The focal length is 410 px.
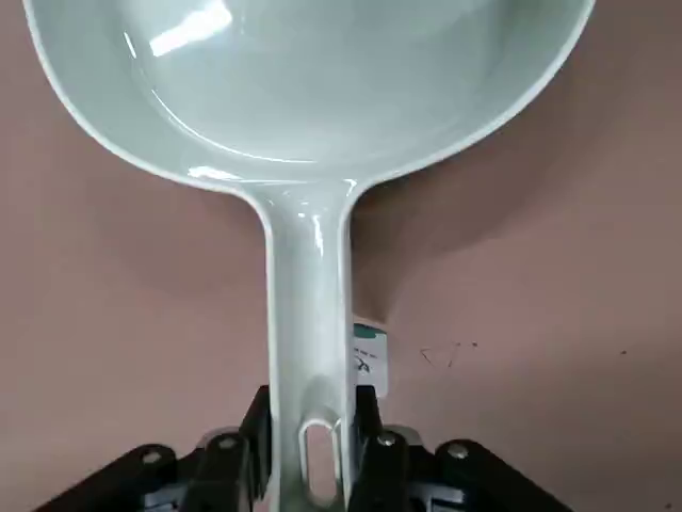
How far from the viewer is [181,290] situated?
229 mm

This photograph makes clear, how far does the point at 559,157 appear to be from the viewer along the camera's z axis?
205 mm

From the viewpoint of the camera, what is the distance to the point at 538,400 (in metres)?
0.23

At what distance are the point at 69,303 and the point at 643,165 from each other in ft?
1.03

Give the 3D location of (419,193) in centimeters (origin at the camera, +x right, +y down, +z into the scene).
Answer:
(3.9, -3.3, 21.2)

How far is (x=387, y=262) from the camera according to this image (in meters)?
0.22

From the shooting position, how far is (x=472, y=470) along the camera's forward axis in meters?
0.09

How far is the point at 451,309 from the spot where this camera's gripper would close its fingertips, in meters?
0.10

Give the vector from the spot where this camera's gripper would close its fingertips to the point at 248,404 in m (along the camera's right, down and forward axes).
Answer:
(-0.046, 0.032, 0.086)

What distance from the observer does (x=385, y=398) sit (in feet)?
0.78

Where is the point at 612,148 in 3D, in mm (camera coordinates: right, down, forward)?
(134, -54, 202)

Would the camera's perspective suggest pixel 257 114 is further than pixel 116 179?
No

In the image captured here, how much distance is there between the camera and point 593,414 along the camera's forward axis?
233 mm

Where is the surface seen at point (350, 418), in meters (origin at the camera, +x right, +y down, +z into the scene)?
(0.002, 0.051, 0.131)

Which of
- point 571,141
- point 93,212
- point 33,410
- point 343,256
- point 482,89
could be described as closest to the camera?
point 343,256

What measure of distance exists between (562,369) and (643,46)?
0.17 metres

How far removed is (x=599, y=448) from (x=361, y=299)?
0.539 feet

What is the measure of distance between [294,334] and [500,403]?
15.2cm

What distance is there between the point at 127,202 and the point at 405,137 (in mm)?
150

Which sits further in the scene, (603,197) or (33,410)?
(33,410)

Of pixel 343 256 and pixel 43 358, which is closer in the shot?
pixel 343 256

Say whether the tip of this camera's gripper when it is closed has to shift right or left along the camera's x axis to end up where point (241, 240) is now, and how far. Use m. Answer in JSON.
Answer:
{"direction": "left", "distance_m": 0.046}

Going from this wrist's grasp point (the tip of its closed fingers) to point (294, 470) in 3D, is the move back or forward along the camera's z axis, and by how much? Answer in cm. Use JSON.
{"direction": "back", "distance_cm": 2.3}

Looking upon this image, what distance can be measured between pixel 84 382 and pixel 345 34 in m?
0.24

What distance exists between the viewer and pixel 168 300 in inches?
9.09

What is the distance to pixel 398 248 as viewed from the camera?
0.22 metres

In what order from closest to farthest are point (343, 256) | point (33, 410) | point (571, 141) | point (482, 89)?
point (343, 256) → point (482, 89) → point (571, 141) → point (33, 410)
